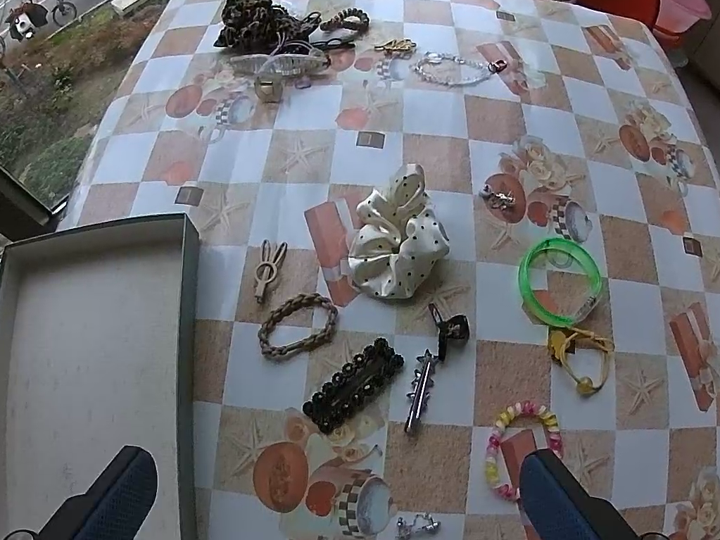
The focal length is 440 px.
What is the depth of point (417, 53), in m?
0.420
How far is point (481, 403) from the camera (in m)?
0.313
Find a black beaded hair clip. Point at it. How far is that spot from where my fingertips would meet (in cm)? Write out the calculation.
Where the fingertips would meet: at (335, 439), depth ≈ 13.1 cm
Black beaded hair clip: at (364, 377), depth ≈ 31.9 cm
Forward = object depth − fingertip depth = 31.9 − 13.1 = 18.8 cm
Right of the fingertips ≈ 2.1 cm
Down from the fingertips ≈ 0.3 cm
Total distance = √(forward² + right² + down²) = √(18.8² + 2.1² + 0.3²) = 18.9 cm
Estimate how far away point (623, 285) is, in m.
0.330
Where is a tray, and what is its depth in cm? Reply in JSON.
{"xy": [90, 344], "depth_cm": 33.7}
